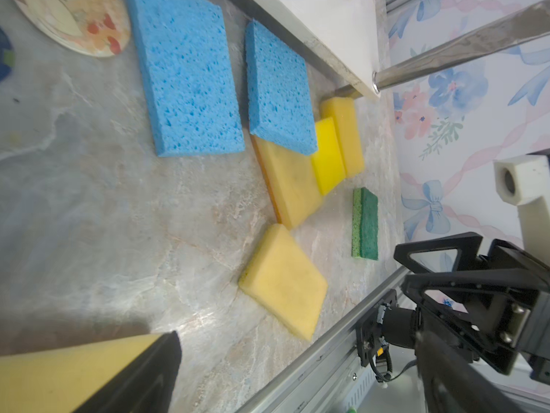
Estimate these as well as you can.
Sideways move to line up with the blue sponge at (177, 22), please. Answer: 8.8 cm left
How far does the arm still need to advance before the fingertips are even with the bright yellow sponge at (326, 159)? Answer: Approx. 25.6 cm
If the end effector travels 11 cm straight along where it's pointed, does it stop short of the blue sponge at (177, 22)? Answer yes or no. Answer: Yes
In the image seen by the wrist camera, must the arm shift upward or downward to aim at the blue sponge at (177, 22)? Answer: Up
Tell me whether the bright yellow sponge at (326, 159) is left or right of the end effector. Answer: Right
